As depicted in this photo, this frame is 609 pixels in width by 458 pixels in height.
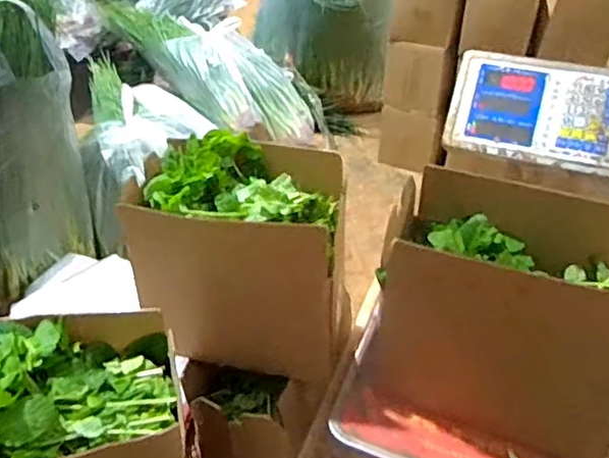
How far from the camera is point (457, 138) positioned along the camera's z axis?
858mm

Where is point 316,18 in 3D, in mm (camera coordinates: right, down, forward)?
(31, -582, 1667)

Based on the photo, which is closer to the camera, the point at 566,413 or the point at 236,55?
the point at 566,413

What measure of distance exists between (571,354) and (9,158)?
2.762 ft

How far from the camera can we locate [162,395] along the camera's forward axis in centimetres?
69.6

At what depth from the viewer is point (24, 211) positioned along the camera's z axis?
3.299 feet

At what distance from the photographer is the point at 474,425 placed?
0.755m

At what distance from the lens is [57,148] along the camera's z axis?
1.050 meters

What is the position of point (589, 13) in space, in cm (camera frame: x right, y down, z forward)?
(59.0, -45.0, 129.9)

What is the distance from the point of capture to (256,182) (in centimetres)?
76.4

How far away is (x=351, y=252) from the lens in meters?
1.399

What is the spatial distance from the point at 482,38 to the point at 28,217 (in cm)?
104.1

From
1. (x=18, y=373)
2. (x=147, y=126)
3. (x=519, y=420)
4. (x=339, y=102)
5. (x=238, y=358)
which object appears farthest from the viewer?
(x=339, y=102)

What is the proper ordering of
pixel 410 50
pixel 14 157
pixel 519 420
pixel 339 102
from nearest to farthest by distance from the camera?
1. pixel 519 420
2. pixel 14 157
3. pixel 410 50
4. pixel 339 102

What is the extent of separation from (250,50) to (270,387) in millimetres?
996

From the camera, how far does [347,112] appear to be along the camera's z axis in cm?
180.6

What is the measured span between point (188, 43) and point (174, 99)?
0.151 m

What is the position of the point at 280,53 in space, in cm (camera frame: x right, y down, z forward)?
(-7.1, -50.8, 174.1)

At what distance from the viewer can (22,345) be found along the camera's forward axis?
0.660 meters

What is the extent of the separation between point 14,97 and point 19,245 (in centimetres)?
25.7

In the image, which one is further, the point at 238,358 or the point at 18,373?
the point at 238,358

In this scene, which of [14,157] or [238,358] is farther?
[14,157]

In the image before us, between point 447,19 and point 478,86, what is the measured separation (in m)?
0.618
